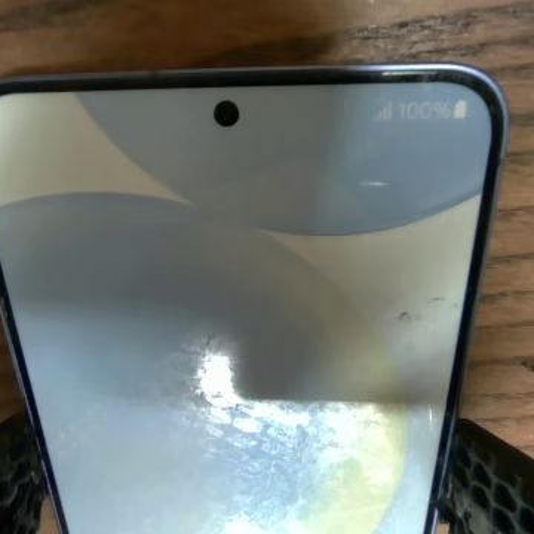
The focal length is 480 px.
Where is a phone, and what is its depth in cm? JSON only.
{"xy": [235, 214], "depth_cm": 7.1}
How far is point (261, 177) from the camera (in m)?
0.068
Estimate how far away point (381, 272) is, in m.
0.074
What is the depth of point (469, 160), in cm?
6.7
